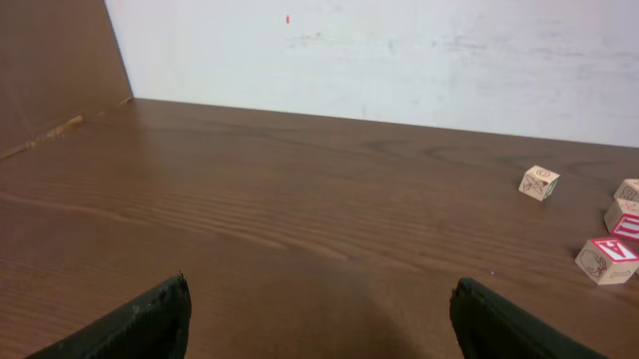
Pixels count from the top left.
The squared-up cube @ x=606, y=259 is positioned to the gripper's right.
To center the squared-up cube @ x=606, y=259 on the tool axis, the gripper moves 0.253 meters right and 0.116 meters down.
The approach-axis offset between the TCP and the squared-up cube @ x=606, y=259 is 0.154 meters.
